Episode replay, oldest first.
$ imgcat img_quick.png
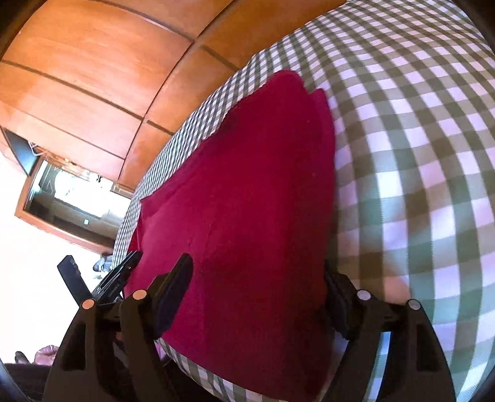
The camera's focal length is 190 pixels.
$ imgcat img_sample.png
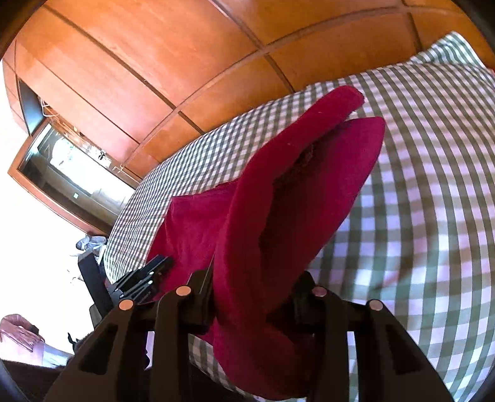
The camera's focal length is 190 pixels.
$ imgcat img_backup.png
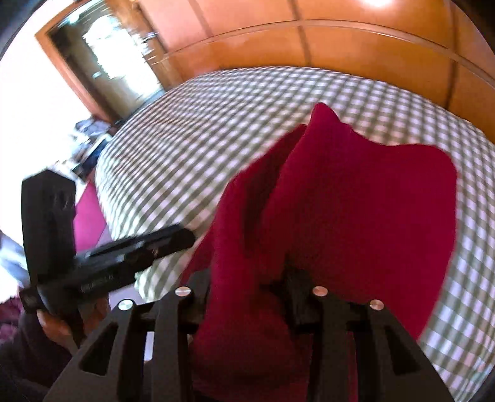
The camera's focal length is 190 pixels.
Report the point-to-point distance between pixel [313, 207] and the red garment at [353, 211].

3.8 centimetres

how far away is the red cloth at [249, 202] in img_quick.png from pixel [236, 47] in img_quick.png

45.9 centimetres

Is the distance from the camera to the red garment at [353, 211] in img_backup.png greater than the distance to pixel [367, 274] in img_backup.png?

Yes

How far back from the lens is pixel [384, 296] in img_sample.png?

13.0 centimetres

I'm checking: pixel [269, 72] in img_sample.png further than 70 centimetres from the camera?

No

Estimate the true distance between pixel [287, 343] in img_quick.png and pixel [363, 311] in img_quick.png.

5.3 centimetres

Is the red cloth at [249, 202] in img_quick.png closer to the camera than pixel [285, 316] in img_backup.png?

No

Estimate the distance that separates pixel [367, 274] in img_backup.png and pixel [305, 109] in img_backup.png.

26.3 centimetres

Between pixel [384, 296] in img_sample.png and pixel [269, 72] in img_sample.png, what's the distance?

51.0 centimetres

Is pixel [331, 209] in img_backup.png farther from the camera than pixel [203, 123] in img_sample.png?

No

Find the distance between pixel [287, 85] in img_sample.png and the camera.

43.5 centimetres

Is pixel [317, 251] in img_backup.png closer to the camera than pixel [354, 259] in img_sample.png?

Yes

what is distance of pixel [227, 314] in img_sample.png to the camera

7.0 centimetres

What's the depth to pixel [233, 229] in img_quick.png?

14.7 centimetres

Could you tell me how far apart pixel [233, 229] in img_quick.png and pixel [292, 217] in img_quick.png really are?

4.9 centimetres

